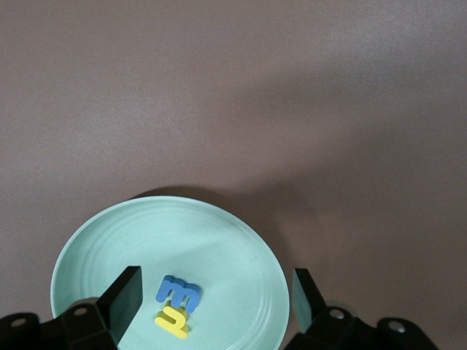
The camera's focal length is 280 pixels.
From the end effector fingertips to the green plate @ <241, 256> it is 85 mm.
